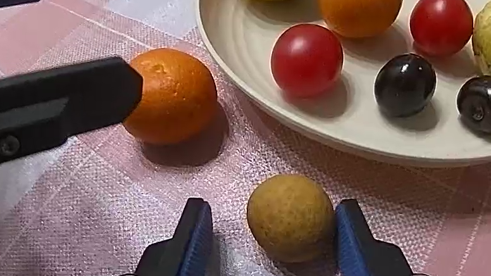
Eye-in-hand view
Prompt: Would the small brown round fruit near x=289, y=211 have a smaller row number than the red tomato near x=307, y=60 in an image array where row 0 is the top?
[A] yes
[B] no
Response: B

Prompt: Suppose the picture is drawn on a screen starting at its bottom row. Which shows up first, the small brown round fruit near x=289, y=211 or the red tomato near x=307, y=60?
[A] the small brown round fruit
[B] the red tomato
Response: A

